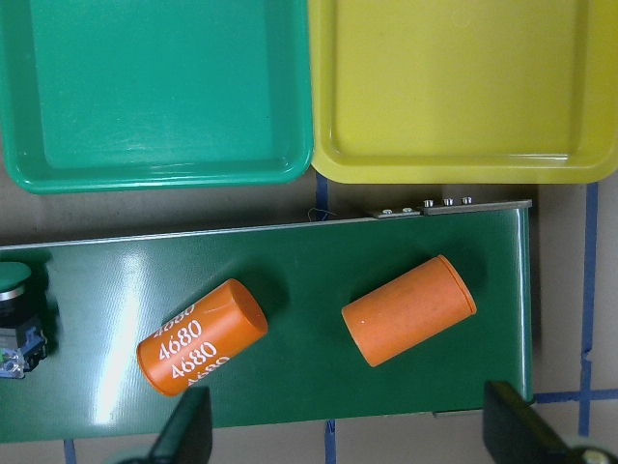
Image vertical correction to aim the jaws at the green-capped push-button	Up
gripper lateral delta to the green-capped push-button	0.229 metres to the left
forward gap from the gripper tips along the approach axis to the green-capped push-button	0.167 metres
